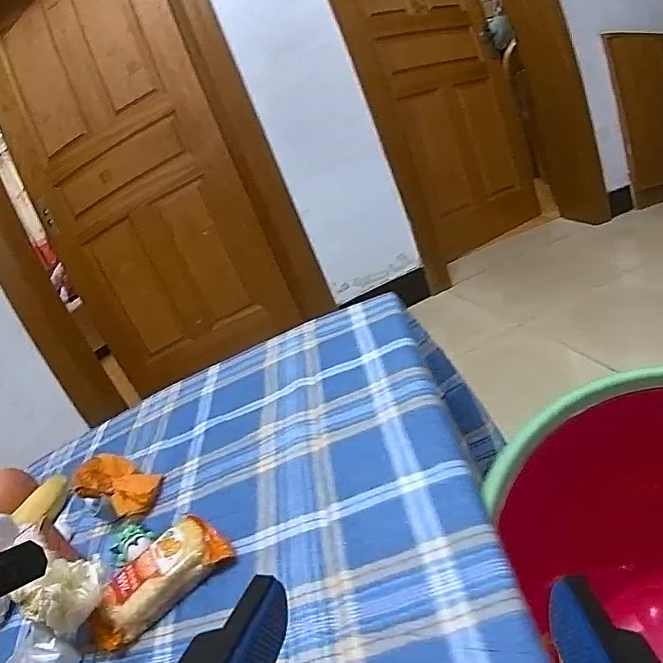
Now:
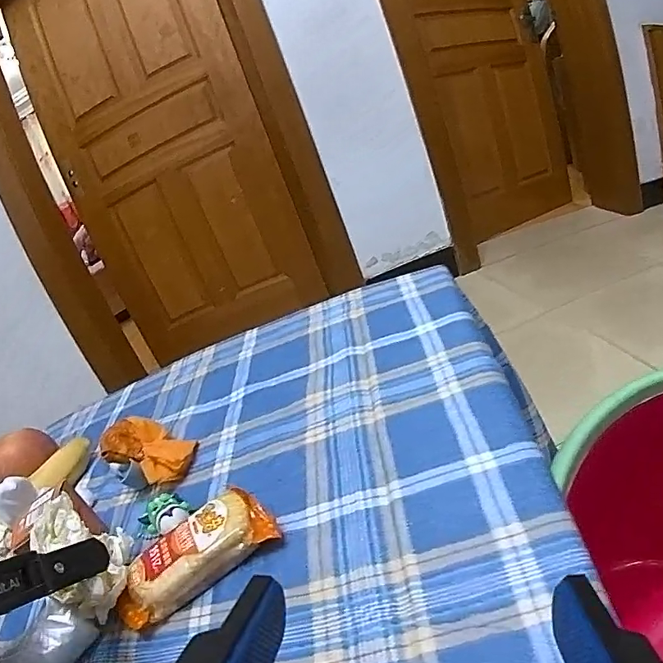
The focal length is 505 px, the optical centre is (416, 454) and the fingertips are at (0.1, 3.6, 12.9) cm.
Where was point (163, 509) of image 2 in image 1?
[130, 538]
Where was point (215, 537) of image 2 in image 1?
[175, 560]
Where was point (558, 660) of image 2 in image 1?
out of view
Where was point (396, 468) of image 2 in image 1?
[336, 492]
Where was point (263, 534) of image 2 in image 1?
[218, 554]
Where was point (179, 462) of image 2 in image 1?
[146, 495]
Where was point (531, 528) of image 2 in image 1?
[454, 542]
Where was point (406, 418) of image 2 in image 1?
[348, 444]
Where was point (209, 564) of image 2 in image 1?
[172, 586]
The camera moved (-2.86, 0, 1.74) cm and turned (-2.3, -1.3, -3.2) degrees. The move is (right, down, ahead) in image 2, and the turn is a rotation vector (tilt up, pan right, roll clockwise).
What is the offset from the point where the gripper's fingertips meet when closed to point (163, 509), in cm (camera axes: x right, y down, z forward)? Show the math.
Match in image 1: (130, 538)
Lens distortion: too large to triangulate
Depth by eye ≈ 26.2 cm
Right of the camera ≈ -14.5 cm
Down from the camera ≈ 3.1 cm
Offset = (right, down, depth) − fingertips = (-14.5, 3.1, 26.2) − (0.1, 3.6, 12.9) = (-14.6, -0.5, 13.3) cm
Between the fingers? no
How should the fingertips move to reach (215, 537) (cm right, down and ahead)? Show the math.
Match in image 1: (175, 560)
Lens distortion: too large to triangulate
Depth by eye ≈ 23.2 cm
Right of the camera ≈ -9.9 cm
Down from the camera ≈ 4.0 cm
Offset = (right, down, depth) − fingertips = (-9.9, 4.0, 23.2) − (0.1, 3.6, 12.9) = (-10.0, 0.4, 10.3) cm
Between the fingers? no
